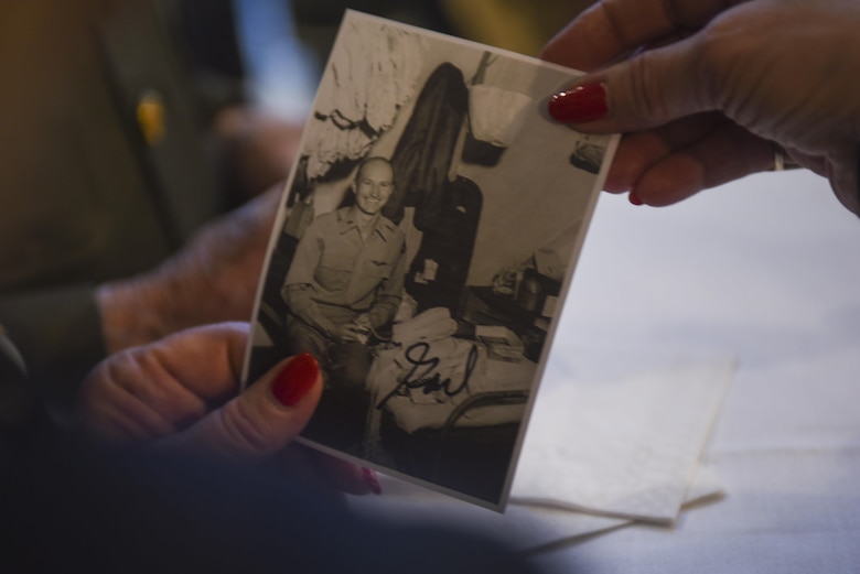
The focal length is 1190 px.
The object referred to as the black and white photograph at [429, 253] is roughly 0.150 metres long.
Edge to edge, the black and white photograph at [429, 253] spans 0.103 metres.
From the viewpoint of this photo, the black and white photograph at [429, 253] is 0.403 metres away.
